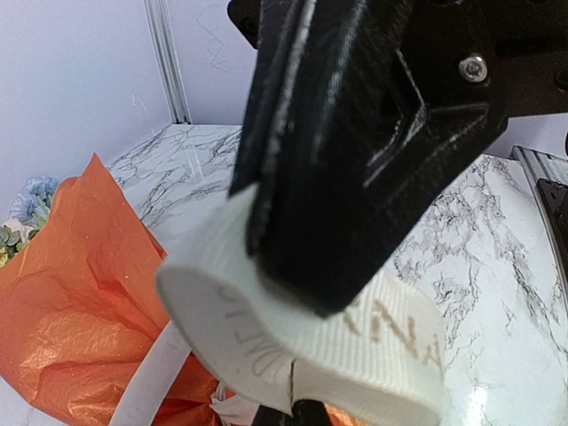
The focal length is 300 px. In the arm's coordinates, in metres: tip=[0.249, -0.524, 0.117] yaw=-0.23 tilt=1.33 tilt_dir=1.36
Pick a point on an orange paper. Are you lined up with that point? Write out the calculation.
Orange paper: at (83, 317)
Spot straight below the gripper: (292, 374)
Gap right in the picture ≈ -0.170 m
Gap up in the picture ≈ 0.061 m
Picture right, in the arm's axes = (cos(yaw), sin(yaw)) = (cos(-0.23), sin(-0.23)) = (0.974, -0.228)
Picture up, in the arm's axes = (-sin(yaw), cos(yaw)) = (0.228, 0.974)
Move = gap right × picture right + gap up × picture up = -0.170 × (0.974, -0.228) + 0.061 × (0.228, 0.974) = (-0.152, 0.098) m
Target = tip + move = (0.249, -0.524) + (-0.152, 0.098) = (0.097, -0.426) m
Length of the move = √((-0.152)² + 0.098²) = 0.181 m
Lined up (within 0.02 m)? 0.181 ≥ 0.02, so no
